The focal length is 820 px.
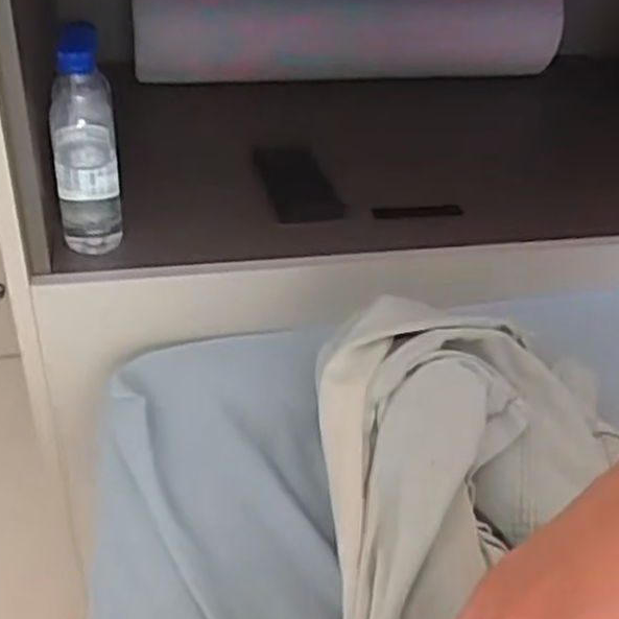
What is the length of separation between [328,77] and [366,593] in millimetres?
961

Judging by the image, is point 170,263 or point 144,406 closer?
point 144,406

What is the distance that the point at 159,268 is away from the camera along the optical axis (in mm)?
786

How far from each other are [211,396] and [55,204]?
0.792 feet

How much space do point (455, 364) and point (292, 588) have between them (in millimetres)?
205

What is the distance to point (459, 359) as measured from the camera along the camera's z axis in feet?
2.087

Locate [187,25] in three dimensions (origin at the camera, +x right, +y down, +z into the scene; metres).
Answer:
(-0.174, -0.404, 1.173)

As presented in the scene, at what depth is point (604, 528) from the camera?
36.9cm

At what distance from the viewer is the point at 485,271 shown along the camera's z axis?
0.864 meters

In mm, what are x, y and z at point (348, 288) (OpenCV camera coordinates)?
(39, -21, 833)

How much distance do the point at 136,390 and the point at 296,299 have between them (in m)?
0.193

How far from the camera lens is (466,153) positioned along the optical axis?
1339 mm

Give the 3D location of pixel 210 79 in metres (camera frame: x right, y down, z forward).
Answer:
(-0.152, -0.352, 1.263)

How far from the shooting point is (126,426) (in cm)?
67.5

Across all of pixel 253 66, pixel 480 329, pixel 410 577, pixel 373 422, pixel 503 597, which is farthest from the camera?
pixel 253 66

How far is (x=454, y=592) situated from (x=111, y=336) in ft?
1.370

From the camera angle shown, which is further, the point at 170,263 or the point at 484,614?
the point at 170,263

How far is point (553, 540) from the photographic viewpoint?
38.1 cm

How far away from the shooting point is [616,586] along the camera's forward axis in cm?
35.1

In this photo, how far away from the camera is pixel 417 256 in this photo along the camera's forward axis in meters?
0.843

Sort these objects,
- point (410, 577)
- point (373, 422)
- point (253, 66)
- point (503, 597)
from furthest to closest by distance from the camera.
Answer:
point (253, 66) → point (373, 422) → point (410, 577) → point (503, 597)

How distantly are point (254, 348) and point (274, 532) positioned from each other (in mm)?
235

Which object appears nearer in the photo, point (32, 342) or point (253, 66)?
point (32, 342)
